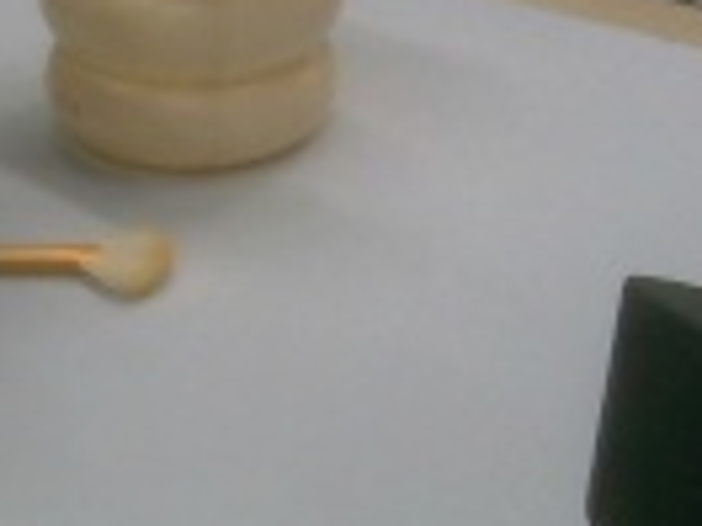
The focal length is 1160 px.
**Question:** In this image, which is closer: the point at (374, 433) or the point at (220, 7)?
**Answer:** The point at (374, 433)

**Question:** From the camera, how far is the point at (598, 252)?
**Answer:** 37.4 cm

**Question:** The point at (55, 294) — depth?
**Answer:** 33.0 cm

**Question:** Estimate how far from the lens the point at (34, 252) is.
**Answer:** 33.9 cm

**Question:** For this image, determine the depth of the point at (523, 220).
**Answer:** 38.6 cm

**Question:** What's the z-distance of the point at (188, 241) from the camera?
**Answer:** 36.1 cm

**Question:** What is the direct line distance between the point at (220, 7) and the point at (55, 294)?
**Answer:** 10.4 cm

